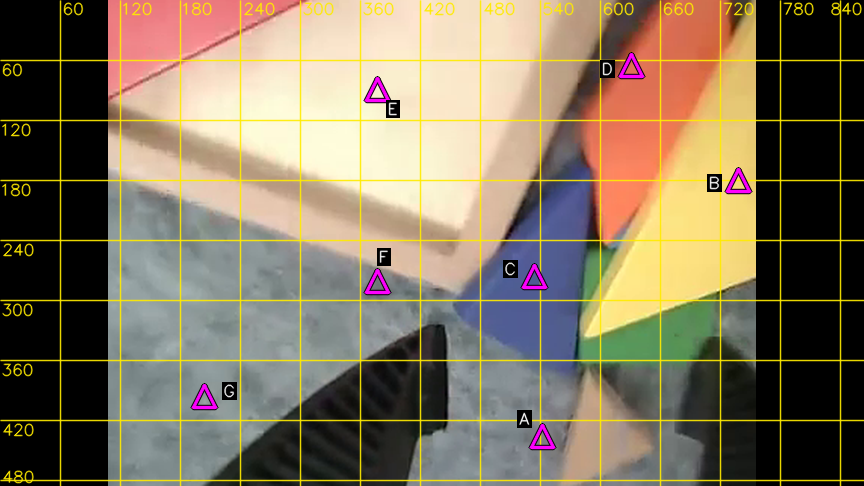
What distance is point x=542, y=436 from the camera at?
~8.3 inches
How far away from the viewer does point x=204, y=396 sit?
~8.4 inches
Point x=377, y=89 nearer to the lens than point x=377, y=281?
yes
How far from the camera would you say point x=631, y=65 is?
~5.8 inches
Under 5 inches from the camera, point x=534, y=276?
no
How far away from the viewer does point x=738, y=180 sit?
~5.9 inches
